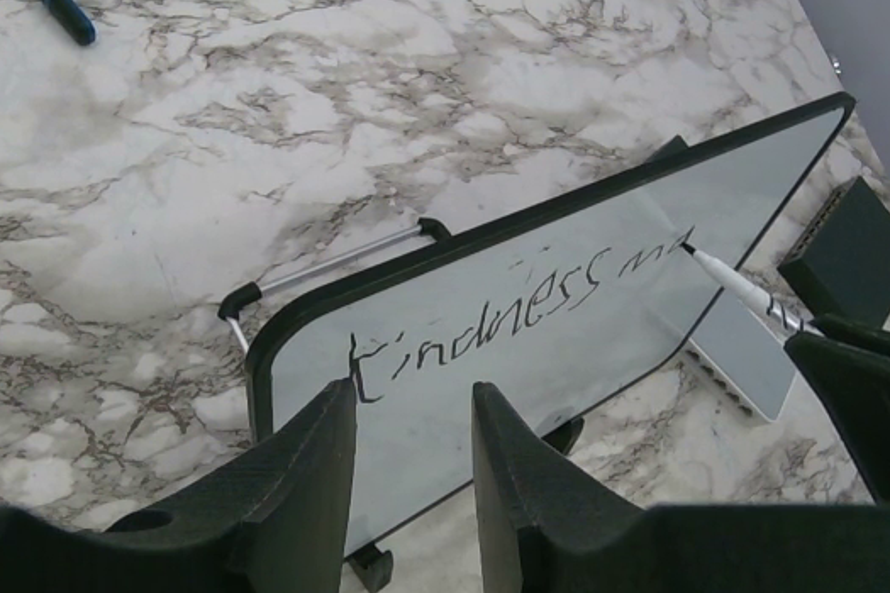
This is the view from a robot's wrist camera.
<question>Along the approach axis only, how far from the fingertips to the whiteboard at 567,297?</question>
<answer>88 mm.</answer>
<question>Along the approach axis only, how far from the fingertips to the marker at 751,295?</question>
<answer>107 mm.</answer>
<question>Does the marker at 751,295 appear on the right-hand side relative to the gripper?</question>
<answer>Yes.</answer>
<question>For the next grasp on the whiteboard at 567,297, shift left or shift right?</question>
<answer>Right.</answer>
